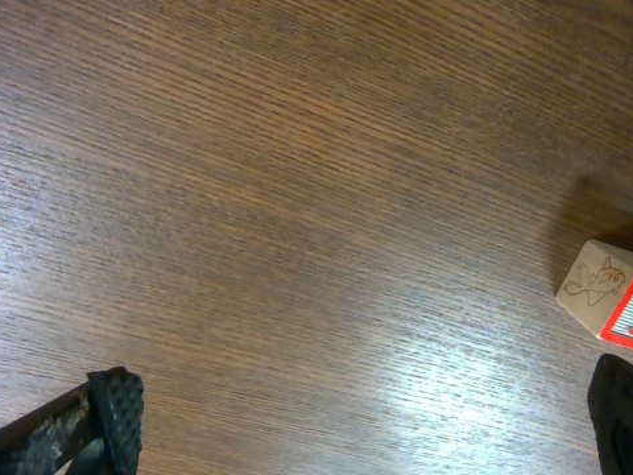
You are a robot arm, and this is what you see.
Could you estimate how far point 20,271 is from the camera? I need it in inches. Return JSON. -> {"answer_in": 6.7}
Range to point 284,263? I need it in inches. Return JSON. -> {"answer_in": 6.7}
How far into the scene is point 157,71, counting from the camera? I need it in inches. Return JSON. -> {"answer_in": 5.7}
